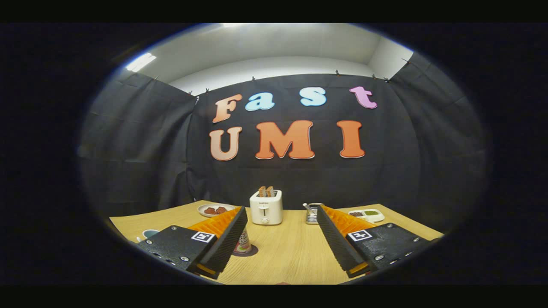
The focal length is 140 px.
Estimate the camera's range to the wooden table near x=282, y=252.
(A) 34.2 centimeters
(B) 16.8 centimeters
(A) 34.2 centimeters
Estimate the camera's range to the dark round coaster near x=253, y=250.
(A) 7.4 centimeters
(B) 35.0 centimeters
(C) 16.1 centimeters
(B) 35.0 centimeters
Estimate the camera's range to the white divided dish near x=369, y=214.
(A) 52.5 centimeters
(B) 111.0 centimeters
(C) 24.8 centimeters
(A) 52.5 centimeters
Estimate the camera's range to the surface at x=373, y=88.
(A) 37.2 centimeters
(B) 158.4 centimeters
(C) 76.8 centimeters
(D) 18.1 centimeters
(C) 76.8 centimeters
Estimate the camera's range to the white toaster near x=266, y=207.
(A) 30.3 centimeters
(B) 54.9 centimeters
(B) 54.9 centimeters
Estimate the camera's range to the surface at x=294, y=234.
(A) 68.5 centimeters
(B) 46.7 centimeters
(B) 46.7 centimeters
